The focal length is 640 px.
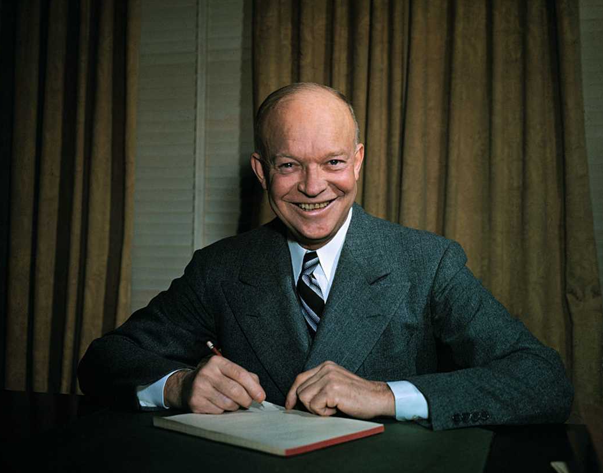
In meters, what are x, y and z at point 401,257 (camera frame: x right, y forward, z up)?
(0.30, 1.94, -0.06)

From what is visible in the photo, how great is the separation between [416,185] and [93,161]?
65.1 inches

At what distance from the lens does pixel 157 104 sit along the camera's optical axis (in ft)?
11.4

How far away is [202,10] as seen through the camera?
3402mm

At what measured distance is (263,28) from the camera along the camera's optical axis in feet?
10.1

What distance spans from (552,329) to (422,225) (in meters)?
0.72

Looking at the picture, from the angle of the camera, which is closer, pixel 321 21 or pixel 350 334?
pixel 350 334

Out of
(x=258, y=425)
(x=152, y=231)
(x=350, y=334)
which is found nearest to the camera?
(x=258, y=425)

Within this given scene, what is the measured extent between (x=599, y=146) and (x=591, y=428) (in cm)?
208

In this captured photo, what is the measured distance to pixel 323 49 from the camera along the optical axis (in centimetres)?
304

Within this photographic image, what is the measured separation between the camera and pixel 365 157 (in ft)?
9.75

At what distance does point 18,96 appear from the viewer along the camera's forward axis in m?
3.45

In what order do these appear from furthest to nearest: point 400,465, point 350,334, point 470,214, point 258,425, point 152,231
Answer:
1. point 152,231
2. point 470,214
3. point 350,334
4. point 258,425
5. point 400,465

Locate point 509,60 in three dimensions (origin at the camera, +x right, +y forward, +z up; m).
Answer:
(0.92, 2.84, 0.78)

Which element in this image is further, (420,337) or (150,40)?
(150,40)

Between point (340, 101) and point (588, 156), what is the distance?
153cm

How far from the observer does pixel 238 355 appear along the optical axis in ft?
6.58

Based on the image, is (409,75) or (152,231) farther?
(152,231)

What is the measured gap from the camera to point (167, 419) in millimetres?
1298

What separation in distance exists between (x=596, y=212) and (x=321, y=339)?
175 cm

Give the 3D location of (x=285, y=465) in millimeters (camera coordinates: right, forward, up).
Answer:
(-26, 1041, -374)

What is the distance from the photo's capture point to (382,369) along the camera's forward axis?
189cm

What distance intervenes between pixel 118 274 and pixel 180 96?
1.00 m
